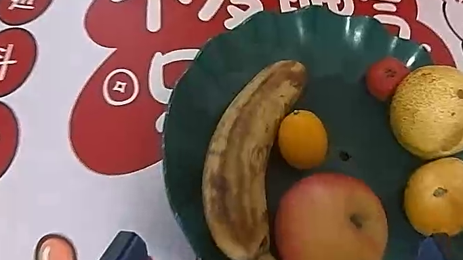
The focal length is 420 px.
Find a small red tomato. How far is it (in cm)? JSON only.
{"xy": [386, 78], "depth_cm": 29.5}
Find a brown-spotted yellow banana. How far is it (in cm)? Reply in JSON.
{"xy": [243, 159], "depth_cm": 22.8}
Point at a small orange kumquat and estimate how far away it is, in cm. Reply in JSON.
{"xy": [302, 139], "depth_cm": 24.8}
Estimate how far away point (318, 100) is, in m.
0.297
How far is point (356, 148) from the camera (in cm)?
28.7
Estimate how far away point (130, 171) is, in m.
0.249
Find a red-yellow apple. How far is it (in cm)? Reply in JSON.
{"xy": [333, 231], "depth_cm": 20.0}
